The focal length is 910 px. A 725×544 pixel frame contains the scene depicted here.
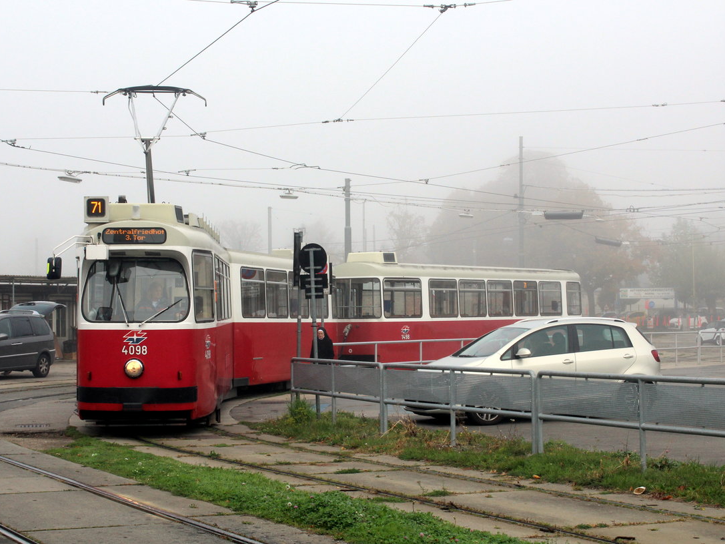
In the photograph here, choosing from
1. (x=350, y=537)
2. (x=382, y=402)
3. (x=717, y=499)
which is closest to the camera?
(x=350, y=537)

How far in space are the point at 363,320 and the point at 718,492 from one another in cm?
1721

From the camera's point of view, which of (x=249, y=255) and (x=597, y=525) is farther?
(x=249, y=255)

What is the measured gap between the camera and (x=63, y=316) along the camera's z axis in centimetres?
3793

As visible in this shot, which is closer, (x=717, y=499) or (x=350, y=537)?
(x=350, y=537)

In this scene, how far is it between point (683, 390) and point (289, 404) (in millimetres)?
7311

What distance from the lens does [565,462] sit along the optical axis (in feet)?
31.2

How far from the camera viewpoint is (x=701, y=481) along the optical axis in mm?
8127

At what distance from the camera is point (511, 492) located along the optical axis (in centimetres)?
857

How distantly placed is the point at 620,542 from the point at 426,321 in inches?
760

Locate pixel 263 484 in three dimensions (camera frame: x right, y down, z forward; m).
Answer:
(-0.94, 2.00, 8.54)

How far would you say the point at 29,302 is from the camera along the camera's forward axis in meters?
36.1

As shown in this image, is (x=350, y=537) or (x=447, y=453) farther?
(x=447, y=453)

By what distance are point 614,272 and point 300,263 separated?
2433 inches

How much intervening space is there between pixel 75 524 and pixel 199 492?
4.91 ft

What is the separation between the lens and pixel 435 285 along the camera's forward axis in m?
26.0

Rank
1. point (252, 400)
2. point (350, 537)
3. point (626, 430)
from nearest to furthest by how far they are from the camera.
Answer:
point (350, 537) < point (626, 430) < point (252, 400)

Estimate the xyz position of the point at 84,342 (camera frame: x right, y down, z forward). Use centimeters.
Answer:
(-382, 97, 1247)

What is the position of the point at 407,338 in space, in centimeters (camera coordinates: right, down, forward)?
(124, 185, 2518)

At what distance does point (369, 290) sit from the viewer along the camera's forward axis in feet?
81.6

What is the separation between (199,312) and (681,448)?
22.5ft

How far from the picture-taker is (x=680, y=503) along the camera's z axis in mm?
7860

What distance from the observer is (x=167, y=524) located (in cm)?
699
